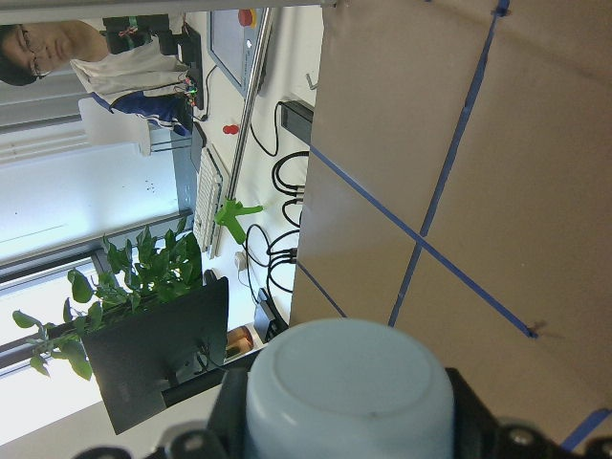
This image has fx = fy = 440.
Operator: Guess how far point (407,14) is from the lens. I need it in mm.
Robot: 449 millimetres
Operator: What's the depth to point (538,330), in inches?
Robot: 16.9 inches
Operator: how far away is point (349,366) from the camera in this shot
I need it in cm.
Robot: 12.1 centimetres
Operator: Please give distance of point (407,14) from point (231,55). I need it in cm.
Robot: 53.5 centimetres
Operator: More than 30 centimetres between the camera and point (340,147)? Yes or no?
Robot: Yes
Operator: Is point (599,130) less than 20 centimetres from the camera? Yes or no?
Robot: No
